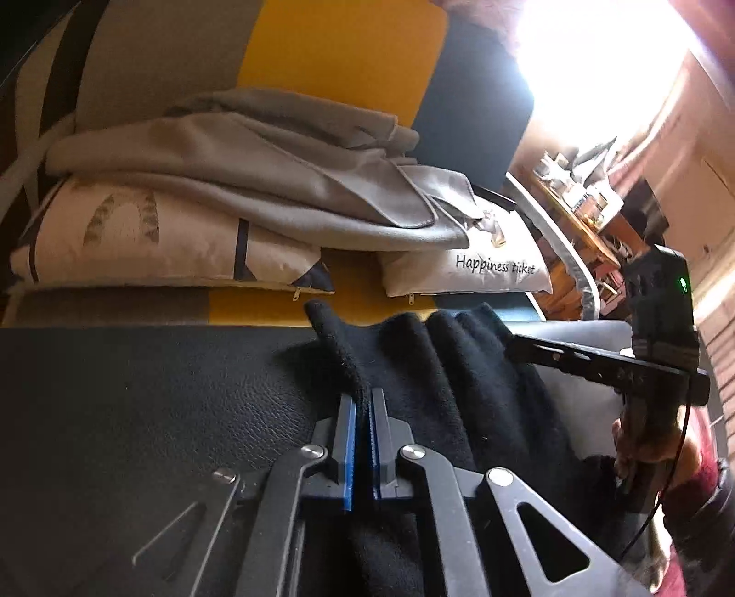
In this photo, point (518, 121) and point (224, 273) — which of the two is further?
point (518, 121)

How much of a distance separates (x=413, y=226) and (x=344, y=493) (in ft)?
1.286

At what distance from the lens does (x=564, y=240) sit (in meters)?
0.597

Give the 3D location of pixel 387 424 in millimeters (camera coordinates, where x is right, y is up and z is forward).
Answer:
(10, -37, 96)

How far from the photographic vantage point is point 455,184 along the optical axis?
49.8 centimetres

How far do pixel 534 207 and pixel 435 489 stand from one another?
0.838 m

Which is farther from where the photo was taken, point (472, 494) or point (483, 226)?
point (483, 226)

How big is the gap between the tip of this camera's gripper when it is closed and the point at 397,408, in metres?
0.024

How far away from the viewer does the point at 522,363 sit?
0.592 ft

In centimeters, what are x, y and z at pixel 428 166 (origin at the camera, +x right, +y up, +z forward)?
(13.9, 30.7, 49.8)

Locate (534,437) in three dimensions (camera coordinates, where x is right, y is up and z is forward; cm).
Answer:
(11.5, -7.8, 15.1)

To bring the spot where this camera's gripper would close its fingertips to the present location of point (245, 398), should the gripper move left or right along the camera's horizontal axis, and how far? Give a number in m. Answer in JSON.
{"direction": "left", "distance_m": 0.053}

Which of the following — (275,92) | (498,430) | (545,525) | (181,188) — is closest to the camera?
(545,525)

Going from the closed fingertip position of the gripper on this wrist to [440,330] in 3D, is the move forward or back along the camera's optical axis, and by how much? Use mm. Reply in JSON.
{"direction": "forward", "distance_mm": 54}

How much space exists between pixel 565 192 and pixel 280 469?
133.8cm

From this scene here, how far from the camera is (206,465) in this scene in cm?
9.5

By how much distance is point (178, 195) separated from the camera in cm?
27.8

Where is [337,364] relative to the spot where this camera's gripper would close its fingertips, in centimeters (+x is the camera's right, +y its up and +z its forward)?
(-1.0, 1.4, 0.2)

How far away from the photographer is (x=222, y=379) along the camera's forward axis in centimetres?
12.4

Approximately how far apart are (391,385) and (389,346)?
1.11 inches

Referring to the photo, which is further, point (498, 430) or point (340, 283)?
point (340, 283)

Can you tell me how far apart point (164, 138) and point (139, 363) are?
35.3 centimetres

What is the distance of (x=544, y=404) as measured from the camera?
16.5 cm

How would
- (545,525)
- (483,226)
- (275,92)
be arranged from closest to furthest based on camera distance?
(545,525), (275,92), (483,226)

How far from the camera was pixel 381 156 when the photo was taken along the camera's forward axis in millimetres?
469

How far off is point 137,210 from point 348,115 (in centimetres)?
35.2

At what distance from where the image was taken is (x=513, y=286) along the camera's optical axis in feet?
1.916
